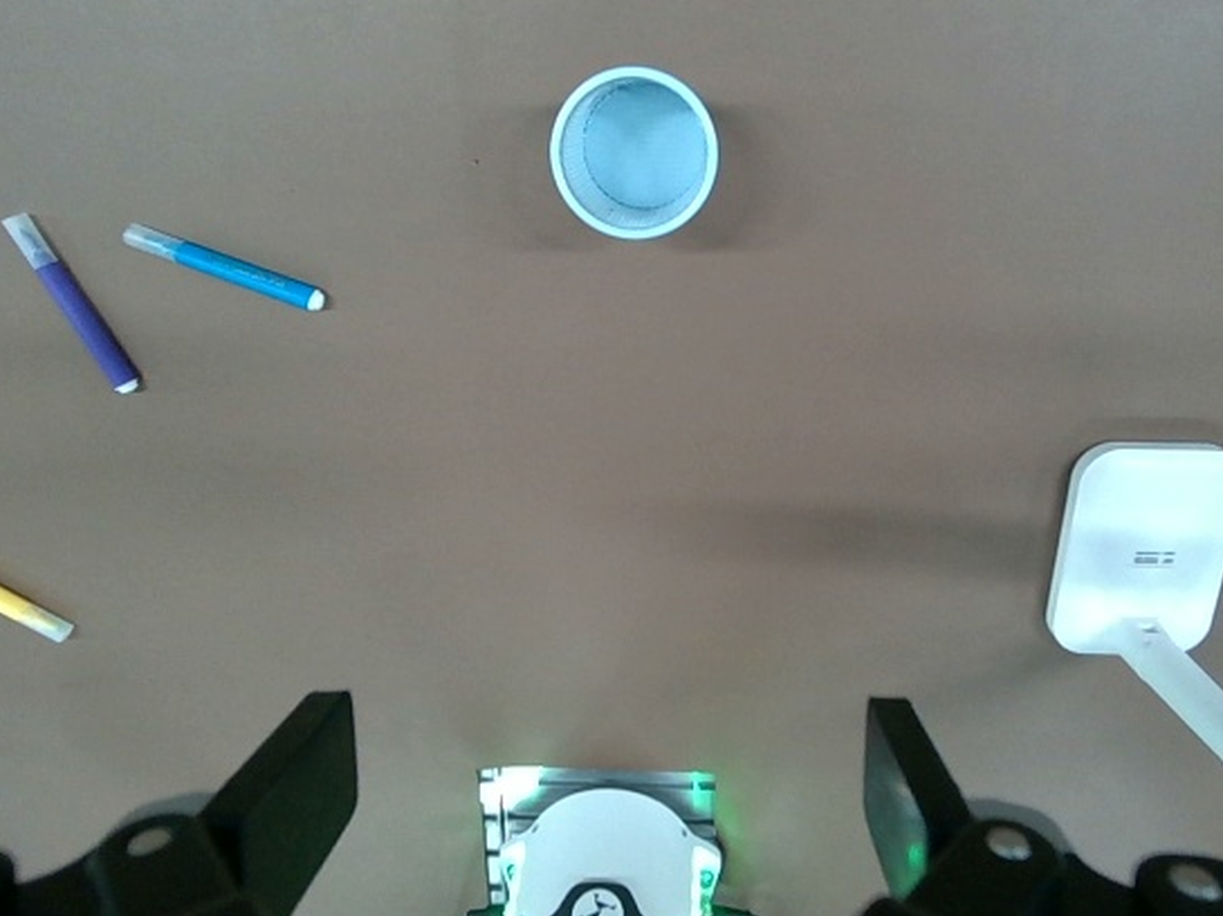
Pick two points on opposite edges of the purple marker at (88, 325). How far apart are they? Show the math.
Actual size ≈ 13.5 cm
Edges: (14, 216), (133, 390)
Size in the image = sqrt((133 - 14)^2 + (390 - 216)^2) = 211 px
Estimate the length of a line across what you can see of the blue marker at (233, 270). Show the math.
Actual size ≈ 14.1 cm
Edges: (124, 231), (323, 302)
Size in the image = sqrt((323 - 124)^2 + (302 - 231)^2) = 211 px
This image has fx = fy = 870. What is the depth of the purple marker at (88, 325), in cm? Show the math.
Depth = focal length * actual size / size in the image = 870 * 13.5 / 211 = 55.7 cm
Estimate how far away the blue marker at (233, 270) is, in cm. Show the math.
Depth = focal length * actual size / size in the image = 870 * 14.1 / 211 = 58.1 cm
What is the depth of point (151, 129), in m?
0.56
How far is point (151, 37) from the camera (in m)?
0.54
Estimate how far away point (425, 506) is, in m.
0.64
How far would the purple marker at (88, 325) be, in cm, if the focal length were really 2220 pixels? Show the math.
Depth = focal length * actual size / size in the image = 2220 * 13.5 / 211 = 142.0 cm
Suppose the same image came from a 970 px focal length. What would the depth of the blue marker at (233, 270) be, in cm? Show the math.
Depth = focal length * actual size / size in the image = 970 * 14.1 / 211 = 64.8 cm
